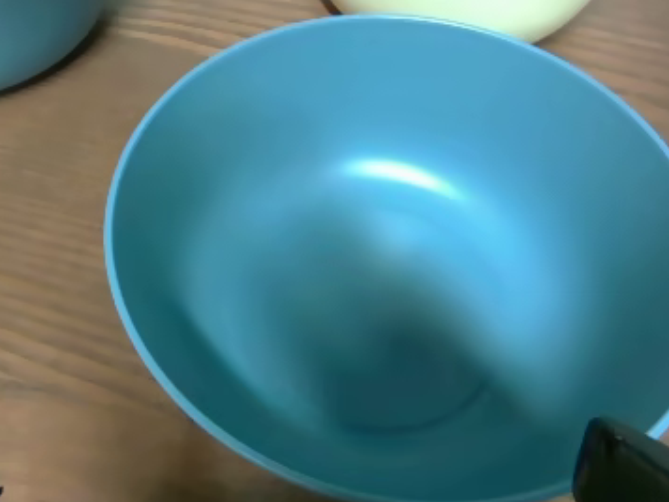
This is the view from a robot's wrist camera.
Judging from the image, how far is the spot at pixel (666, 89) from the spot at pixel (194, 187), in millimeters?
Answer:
231 millimeters
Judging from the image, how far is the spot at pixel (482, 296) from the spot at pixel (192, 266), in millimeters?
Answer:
104 millimeters
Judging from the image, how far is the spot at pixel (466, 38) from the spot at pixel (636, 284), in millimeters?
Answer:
99 millimeters
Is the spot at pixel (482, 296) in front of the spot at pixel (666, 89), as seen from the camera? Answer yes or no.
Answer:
yes
